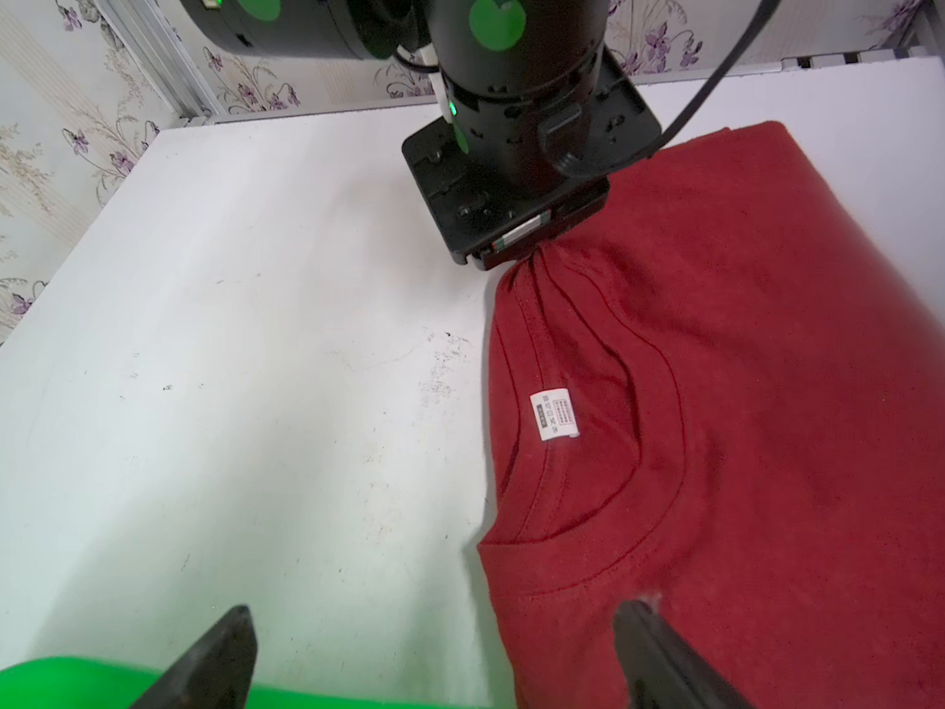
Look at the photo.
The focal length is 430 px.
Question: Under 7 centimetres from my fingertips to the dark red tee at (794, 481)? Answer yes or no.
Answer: no

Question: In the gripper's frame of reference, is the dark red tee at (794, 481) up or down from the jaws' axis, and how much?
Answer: down by 2.9 centimetres

